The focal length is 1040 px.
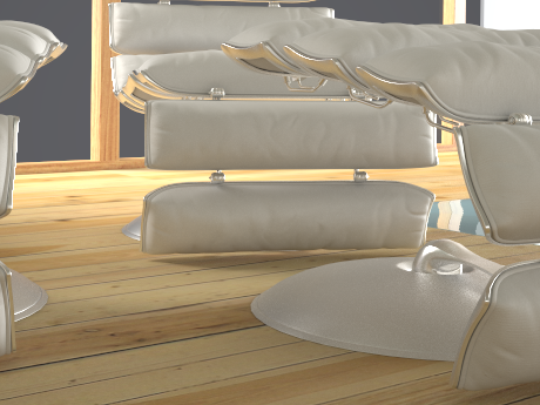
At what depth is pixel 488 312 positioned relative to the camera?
1122 mm

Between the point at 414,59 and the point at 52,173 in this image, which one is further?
the point at 52,173

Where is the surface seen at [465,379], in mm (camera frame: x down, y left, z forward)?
(188, -209, 1164)

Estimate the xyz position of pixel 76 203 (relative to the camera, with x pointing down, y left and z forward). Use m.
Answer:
(0.00, 0.51, 2.75)

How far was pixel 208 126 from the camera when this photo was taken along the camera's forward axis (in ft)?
6.12

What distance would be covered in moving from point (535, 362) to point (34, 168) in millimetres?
2596

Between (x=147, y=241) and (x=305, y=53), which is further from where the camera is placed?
(x=147, y=241)

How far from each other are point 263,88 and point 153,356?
794mm

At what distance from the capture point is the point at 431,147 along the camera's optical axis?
1997 millimetres

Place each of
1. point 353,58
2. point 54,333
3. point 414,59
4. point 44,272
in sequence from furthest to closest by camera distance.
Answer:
point 44,272
point 54,333
point 353,58
point 414,59

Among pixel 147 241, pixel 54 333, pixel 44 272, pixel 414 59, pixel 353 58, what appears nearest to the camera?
pixel 414 59

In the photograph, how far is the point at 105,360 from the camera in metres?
1.29

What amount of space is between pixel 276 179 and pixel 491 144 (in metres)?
2.36

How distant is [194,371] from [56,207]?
59.0 inches

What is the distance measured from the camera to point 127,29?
7.95ft

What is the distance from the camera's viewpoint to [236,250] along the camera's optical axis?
77.4 inches

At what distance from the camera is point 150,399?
1.15 metres

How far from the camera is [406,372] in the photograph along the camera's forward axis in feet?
4.20

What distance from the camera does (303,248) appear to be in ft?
6.56

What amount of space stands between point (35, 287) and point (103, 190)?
143cm

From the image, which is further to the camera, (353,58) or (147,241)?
(147,241)

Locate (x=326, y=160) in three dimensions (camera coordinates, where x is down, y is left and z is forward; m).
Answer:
(-0.08, -0.11, 1.95)

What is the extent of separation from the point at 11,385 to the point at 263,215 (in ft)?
2.72
